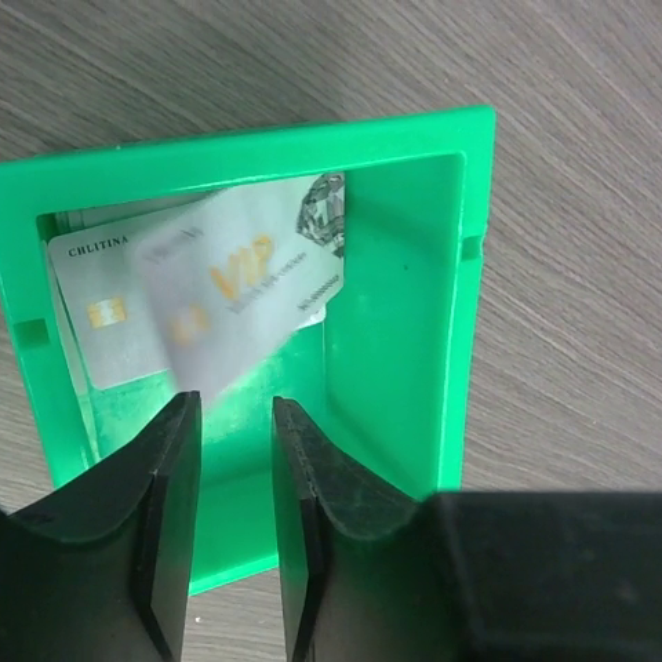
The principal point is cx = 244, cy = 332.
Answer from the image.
Prompt: What move, in centimeters along the camera axes (x right, y down, z forward), would bring the gripper's fingertips exactly to the pale credit card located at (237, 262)?
Response: [0.1, -4.1, 4.0]

